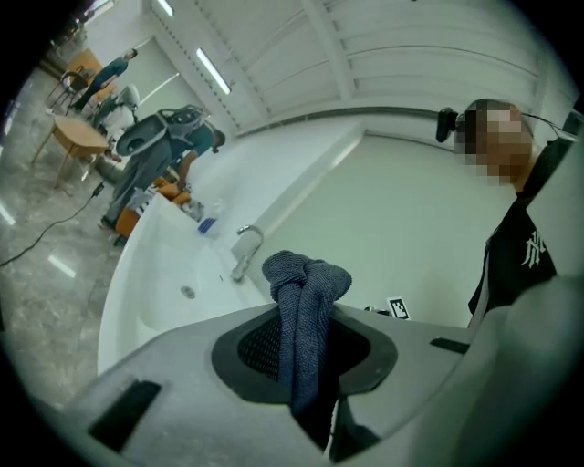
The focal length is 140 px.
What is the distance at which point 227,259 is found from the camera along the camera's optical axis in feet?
2.424

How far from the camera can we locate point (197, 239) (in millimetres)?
735

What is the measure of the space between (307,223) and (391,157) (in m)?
0.987

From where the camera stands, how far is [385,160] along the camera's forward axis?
39.13 inches

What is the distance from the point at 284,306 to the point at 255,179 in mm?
1388

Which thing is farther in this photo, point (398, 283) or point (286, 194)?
point (286, 194)

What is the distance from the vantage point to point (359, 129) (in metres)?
1.250

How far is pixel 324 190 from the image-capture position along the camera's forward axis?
1.067 metres

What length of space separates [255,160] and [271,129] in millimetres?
1486

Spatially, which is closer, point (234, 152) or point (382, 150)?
point (382, 150)

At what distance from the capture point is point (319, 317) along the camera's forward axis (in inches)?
2.94

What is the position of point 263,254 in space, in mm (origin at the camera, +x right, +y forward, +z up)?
(-223, 940, -141)

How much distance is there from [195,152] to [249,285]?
138.1 cm

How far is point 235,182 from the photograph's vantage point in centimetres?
146.0

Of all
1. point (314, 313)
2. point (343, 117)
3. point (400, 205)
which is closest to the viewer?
point (314, 313)

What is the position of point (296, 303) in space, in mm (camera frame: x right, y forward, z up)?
(1, 80, -43)

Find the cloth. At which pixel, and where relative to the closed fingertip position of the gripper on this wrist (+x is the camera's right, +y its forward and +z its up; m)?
(305,309), offset (-0.002, -0.034, 0.008)

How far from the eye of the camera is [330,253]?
0.764m
